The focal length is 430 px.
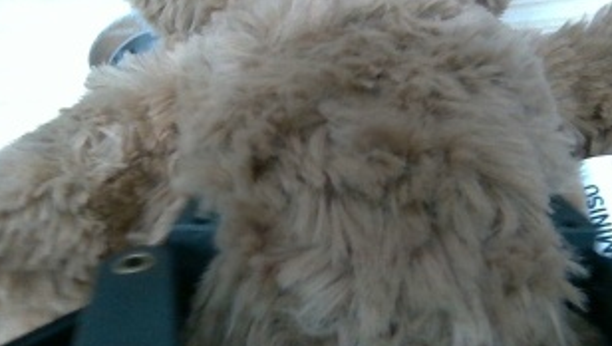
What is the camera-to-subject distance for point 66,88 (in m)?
0.231

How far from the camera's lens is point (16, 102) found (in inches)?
9.24

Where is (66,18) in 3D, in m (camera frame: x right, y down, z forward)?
(-0.140, -0.091, 0.255)

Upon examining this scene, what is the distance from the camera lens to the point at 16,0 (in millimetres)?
272

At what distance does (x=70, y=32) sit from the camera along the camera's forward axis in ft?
0.819

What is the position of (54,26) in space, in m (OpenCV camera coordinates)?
(-0.147, -0.086, 0.255)

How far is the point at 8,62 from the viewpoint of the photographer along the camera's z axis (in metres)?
0.250

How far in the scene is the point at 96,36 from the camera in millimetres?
244

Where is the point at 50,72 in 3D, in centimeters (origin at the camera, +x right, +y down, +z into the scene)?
(-14.0, -5.5, 23.9)

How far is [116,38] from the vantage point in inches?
9.43

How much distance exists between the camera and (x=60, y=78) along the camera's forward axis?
236 mm

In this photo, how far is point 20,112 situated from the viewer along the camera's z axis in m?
0.231
